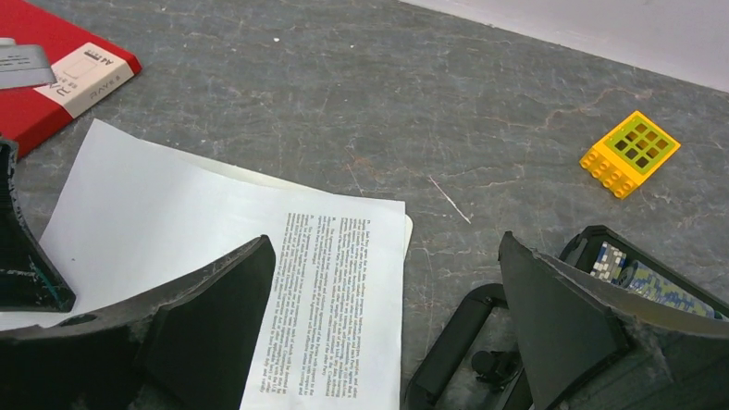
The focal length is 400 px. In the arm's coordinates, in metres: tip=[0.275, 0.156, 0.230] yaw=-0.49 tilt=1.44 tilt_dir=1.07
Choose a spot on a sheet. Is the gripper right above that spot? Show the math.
Sheet: pixel (151, 216)
Where the gripper would land: (361, 355)
Gap right in the picture ≈ -0.203 m
Gap up in the picture ≈ 0.119 m
Picture right, in the arm's axes = (cos(yaw), sin(yaw)) = (cos(-0.49), sin(-0.49)) = (0.882, -0.471)
Picture up, in the arm's axes = (-sin(yaw), cos(yaw)) = (0.471, 0.882)
Move = gap right × picture right + gap up × picture up = -0.203 × (0.882, -0.471) + 0.119 × (0.471, 0.882) = (-0.123, 0.201) m
Target = tip + move = (0.275, 0.156) + (-0.123, 0.201) = (0.152, 0.357) m
Distance to move = √((-0.123)² + 0.201²) = 0.236 m
Lined up (within 0.02 m)? 0.236 ≥ 0.02, so no
